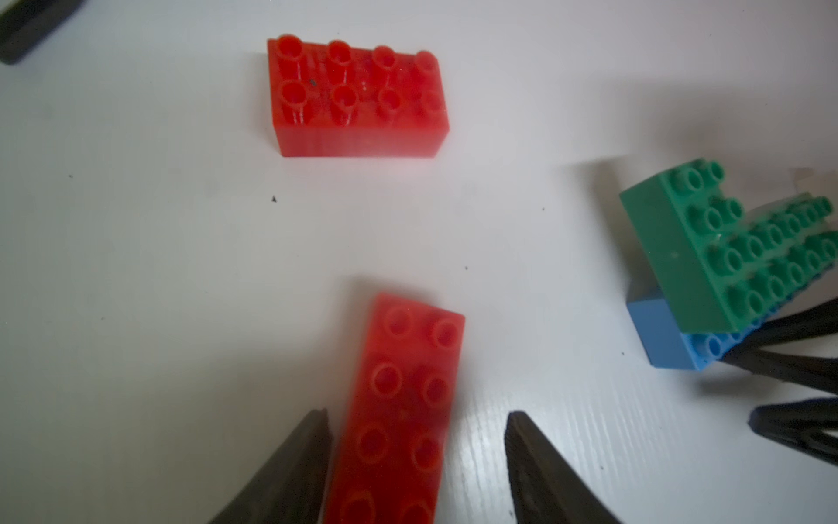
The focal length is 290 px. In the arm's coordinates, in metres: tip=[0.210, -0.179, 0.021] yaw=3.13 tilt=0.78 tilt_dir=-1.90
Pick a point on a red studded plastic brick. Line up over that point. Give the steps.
Red studded plastic brick: pixel (407, 386)
Spot straight below the gripper: (418, 426)
Error right in the image ≈ -0.006 m
Error up in the image ≈ 0.013 m
Image right, in the arm's axes = (cos(yaw), sin(yaw)) = (cos(3.13), sin(3.13)) = (-1.000, 0.012)
Image up, in the arm's axes = (-sin(yaw), cos(yaw)) = (-0.012, -1.000)
Move = error right × image right + error up × image up = -0.006 × (-1.000, 0.012) + 0.013 × (-0.012, -1.000) = (0.006, -0.013) m
New position = tip + move = (0.210, -0.179) + (0.006, -0.013) = (0.216, -0.192) m
Length of the move = √(0.006² + (-0.013)²) = 0.014 m
Already lined up (within 0.02 m)? 0.014 < 0.02, so yes
